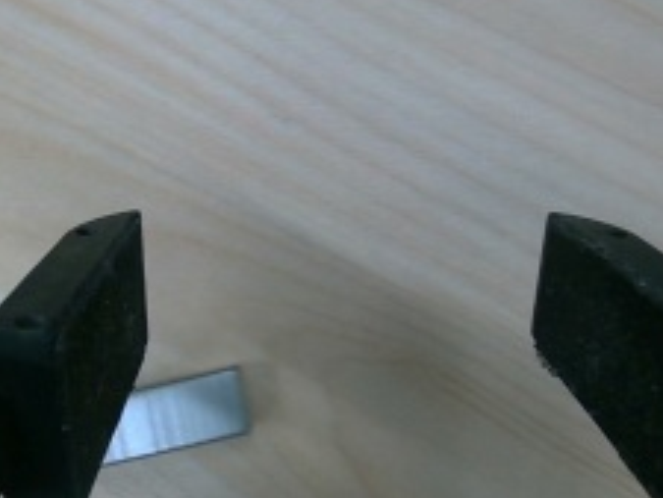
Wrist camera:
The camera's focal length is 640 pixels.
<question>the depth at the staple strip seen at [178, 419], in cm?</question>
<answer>12.1 centimeters</answer>
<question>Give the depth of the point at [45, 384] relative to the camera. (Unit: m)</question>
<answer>0.064 meters</answer>
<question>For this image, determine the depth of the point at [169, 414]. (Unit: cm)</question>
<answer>12.1 centimeters</answer>
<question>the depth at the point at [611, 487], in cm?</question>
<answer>13.3 centimeters</answer>
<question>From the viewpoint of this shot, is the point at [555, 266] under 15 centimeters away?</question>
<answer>yes</answer>
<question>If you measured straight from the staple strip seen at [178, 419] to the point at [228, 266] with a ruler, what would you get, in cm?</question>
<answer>3.2 centimeters</answer>
